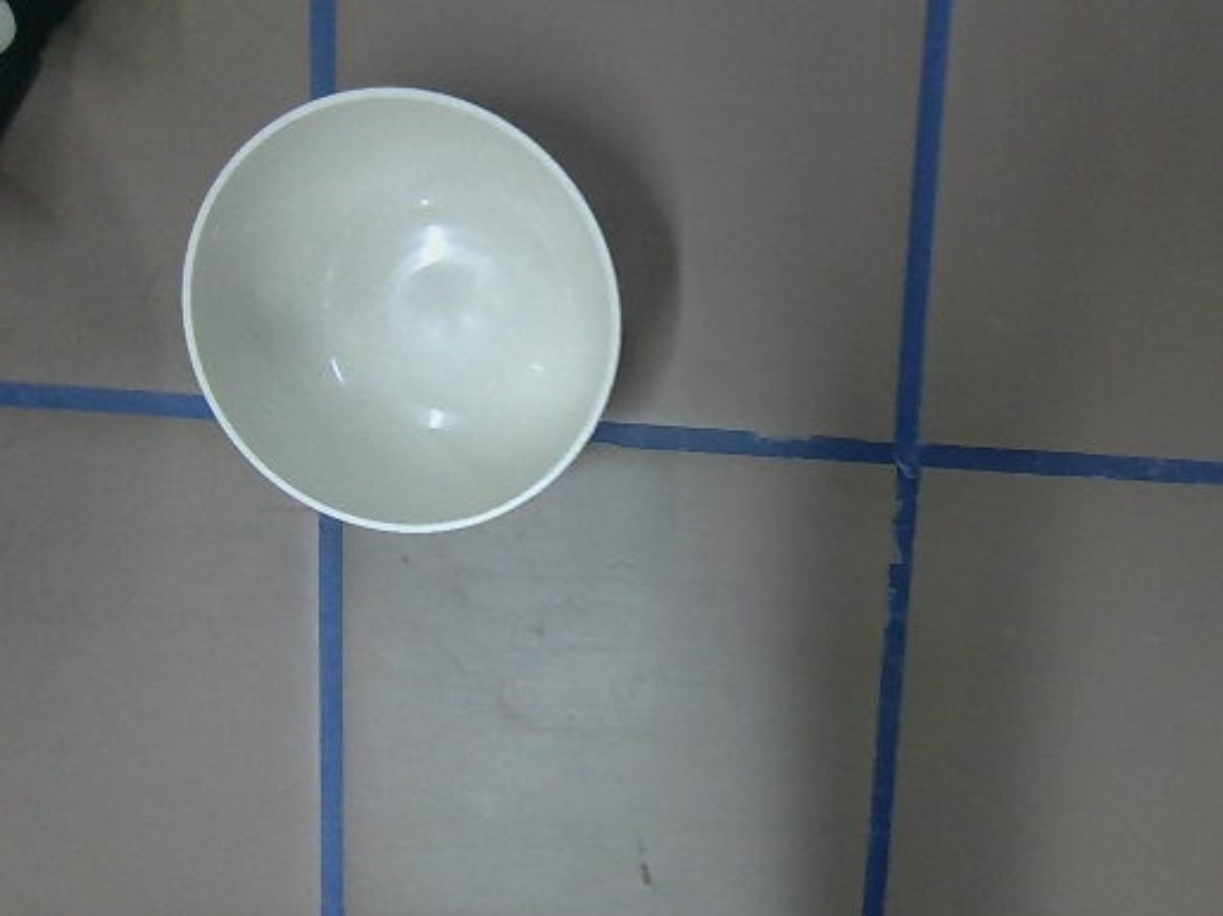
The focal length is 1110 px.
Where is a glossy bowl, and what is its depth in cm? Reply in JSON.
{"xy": [403, 308], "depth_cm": 44.4}
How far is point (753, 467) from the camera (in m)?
0.461
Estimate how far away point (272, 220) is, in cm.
40.7
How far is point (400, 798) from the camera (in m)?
0.492
